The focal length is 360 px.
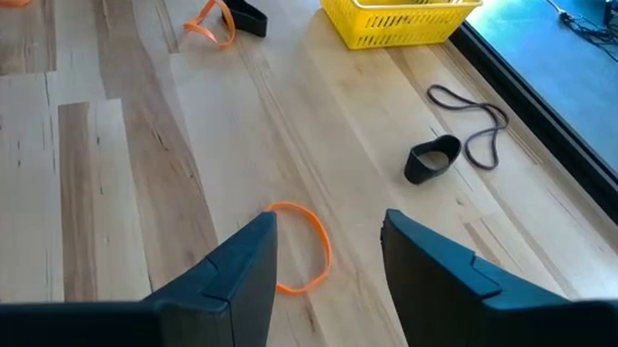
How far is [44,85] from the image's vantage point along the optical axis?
10.81 inches

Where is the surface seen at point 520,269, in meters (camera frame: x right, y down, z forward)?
(0.154, 0.070, 0.268)

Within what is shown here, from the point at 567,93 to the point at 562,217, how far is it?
6.864 feet

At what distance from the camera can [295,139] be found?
29.5 centimetres

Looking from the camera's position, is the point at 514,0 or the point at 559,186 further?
the point at 514,0

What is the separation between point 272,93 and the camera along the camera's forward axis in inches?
12.58

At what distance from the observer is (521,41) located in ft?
7.195

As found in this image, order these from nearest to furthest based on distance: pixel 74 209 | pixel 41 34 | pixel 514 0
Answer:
pixel 74 209 → pixel 41 34 → pixel 514 0

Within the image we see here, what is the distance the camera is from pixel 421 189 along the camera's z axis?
0.958ft

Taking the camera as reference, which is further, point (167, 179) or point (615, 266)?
point (615, 266)

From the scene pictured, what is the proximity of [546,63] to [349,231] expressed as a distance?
2.384 meters

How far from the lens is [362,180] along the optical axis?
28.5 cm

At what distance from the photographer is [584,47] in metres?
2.308

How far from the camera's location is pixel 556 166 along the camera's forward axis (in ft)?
1.114

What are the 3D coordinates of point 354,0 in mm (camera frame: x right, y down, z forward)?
(42, -160, 331)

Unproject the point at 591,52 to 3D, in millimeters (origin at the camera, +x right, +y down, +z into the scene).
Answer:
(1777, -765, 2287)

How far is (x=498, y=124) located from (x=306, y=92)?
0.190 meters

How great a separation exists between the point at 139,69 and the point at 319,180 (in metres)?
0.182

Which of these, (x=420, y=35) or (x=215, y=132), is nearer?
(x=215, y=132)

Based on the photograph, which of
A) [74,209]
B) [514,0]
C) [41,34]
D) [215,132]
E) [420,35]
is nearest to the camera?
[74,209]

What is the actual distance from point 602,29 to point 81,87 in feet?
10.611

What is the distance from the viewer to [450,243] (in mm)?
82

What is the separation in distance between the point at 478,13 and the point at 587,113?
2.931 feet
